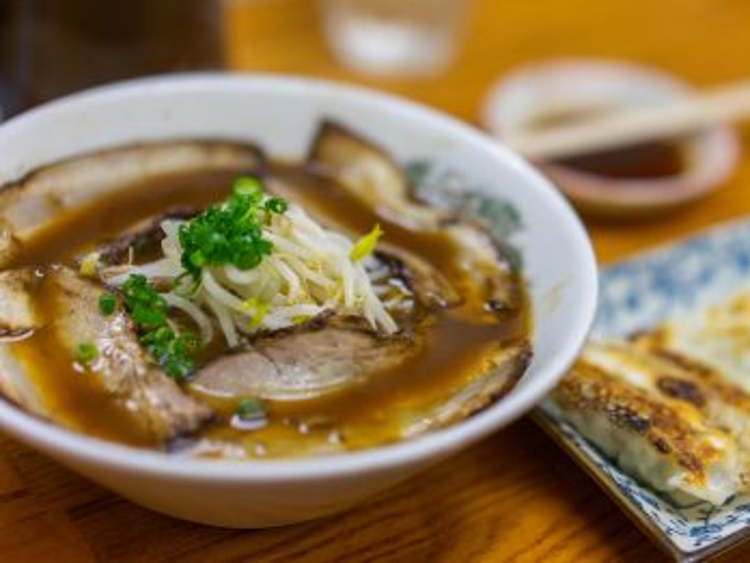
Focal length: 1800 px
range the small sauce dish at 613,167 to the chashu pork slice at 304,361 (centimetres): 25.5
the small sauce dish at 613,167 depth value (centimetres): 72.0
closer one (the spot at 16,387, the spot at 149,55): spot at 16,387
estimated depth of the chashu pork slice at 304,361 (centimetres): 49.5
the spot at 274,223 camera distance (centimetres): 51.8
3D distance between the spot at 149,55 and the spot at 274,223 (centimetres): 13.9
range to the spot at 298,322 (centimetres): 50.4
